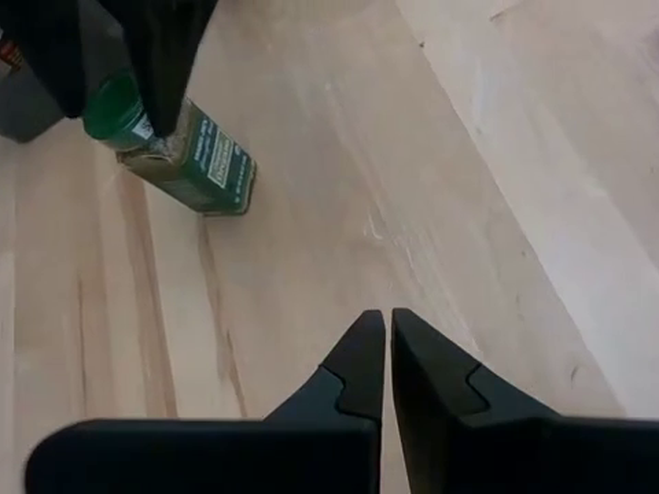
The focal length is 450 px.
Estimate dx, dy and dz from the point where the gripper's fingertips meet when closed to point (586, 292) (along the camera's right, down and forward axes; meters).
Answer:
(0.116, 0.004, 0.110)

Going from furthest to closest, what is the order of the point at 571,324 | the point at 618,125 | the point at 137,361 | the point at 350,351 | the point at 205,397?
the point at 137,361 → the point at 205,397 → the point at 618,125 → the point at 571,324 → the point at 350,351

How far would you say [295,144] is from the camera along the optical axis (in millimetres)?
315

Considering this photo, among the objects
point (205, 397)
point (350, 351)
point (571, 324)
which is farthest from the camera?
point (205, 397)

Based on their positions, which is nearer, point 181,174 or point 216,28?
point 181,174

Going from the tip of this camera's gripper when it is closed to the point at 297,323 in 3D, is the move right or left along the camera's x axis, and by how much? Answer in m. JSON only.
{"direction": "left", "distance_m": 0.033}

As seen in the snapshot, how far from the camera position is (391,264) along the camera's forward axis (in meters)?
0.26

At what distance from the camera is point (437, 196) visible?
264mm

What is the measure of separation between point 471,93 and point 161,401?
11.02 inches

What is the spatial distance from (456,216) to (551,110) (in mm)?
84

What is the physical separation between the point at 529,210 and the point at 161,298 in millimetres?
247

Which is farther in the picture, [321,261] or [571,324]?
[321,261]

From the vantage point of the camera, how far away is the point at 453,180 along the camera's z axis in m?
0.26

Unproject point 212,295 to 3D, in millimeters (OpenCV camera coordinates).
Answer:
(-79, 33, 300)

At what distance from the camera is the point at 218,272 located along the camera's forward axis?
30.4 cm

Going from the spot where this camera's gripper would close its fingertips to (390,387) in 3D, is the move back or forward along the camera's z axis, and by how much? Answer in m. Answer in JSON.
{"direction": "forward", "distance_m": 0.114}

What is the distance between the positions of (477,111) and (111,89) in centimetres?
20.9

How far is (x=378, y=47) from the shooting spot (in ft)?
1.04

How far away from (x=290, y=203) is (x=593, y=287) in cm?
18.6

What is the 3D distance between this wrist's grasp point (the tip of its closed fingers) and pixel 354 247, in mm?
165

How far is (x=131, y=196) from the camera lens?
14.12 inches

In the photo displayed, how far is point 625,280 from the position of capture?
0.21 m

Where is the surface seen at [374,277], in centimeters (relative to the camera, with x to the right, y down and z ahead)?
(2.7, 1.8, 26.3)

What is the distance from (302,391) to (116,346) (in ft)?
0.97

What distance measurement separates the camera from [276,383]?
263 mm

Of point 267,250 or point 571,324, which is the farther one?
point 267,250

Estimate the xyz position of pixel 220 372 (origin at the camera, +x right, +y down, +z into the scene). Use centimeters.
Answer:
(-6.8, 7.9, 27.9)
